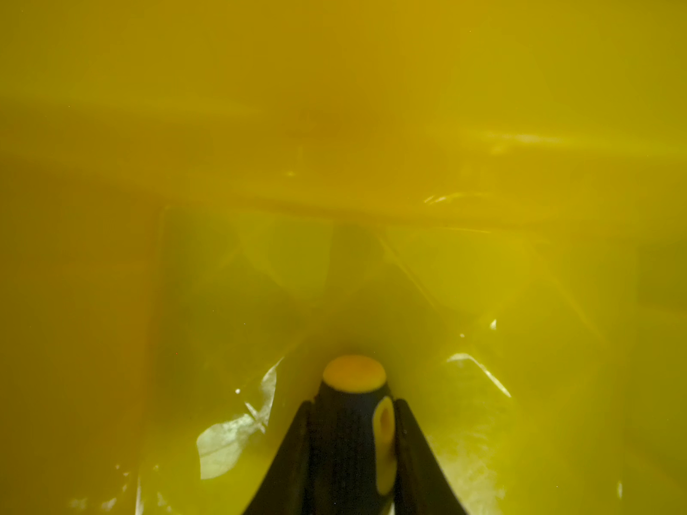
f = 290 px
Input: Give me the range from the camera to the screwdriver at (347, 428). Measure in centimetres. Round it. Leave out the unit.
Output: 7
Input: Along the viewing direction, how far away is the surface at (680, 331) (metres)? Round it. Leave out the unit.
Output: 0.07
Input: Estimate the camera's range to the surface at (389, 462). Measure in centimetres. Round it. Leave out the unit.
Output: 7
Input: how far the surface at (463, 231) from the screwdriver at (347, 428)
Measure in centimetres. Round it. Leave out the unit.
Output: 6
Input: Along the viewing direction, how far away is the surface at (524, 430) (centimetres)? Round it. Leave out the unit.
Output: 9
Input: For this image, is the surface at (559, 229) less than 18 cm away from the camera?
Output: Yes.
